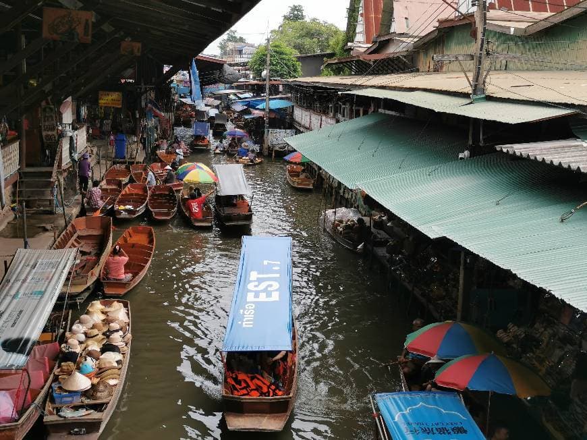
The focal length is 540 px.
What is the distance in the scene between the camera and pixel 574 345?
8.42 m

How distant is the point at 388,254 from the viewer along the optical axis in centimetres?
1636

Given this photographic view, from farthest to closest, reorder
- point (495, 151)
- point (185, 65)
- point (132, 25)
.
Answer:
point (185, 65), point (132, 25), point (495, 151)

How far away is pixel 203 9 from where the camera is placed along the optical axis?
13.1 metres

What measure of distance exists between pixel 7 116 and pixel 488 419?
15468 millimetres

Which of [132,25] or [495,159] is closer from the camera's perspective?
[495,159]

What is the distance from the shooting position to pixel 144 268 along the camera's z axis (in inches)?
617

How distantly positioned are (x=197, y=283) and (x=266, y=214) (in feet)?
26.3

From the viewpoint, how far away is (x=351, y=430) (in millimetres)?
9906

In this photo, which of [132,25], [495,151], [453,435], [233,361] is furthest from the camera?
[132,25]

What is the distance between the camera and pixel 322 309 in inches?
587

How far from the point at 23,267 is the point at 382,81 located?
639 inches

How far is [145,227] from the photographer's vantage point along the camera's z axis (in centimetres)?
1780

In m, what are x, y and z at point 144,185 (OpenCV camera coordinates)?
(-6.58, -1.54, 23.92)

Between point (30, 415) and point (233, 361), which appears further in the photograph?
point (233, 361)

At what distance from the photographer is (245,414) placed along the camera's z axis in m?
9.27

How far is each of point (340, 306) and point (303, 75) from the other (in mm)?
44897

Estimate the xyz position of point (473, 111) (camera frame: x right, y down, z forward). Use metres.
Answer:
(3.73, -2.24, 11.17)

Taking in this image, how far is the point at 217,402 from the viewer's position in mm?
10641

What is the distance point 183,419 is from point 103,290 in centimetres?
561

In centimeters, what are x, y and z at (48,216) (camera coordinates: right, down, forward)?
(-789, -12, 1745)

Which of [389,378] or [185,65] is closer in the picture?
[389,378]

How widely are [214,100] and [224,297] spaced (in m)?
52.1
